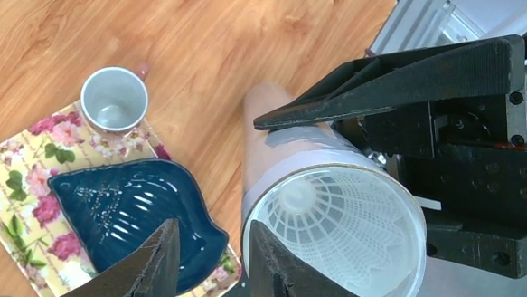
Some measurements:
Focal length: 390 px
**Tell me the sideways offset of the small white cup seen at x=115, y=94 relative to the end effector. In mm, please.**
119 to the left

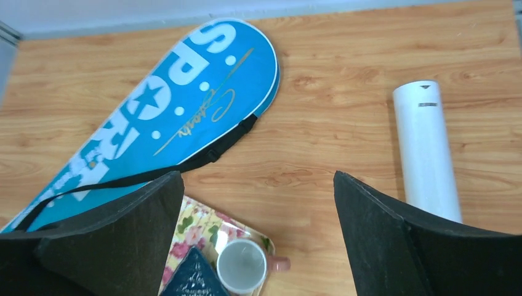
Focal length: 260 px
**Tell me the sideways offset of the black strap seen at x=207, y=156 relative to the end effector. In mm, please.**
89 to the left

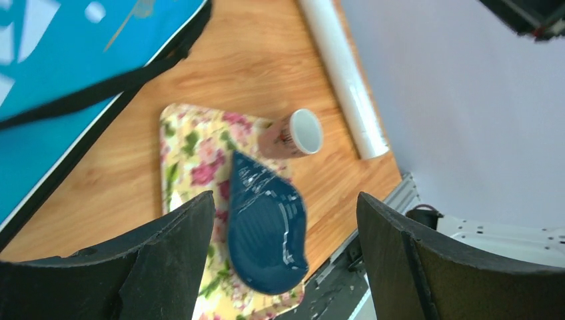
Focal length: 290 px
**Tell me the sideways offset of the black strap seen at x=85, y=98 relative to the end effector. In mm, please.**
202 to the left

